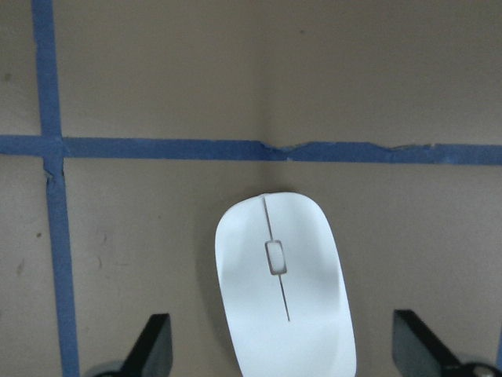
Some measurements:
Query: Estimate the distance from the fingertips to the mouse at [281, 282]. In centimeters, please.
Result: 1.7 centimeters.
